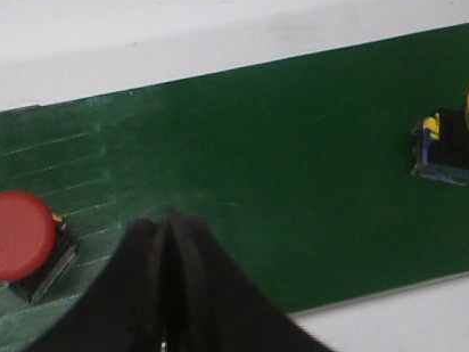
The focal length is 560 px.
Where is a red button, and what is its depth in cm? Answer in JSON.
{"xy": [8, 230], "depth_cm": 24.6}
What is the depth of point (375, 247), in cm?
31.1
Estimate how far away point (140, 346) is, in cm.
6.6
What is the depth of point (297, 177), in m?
0.326
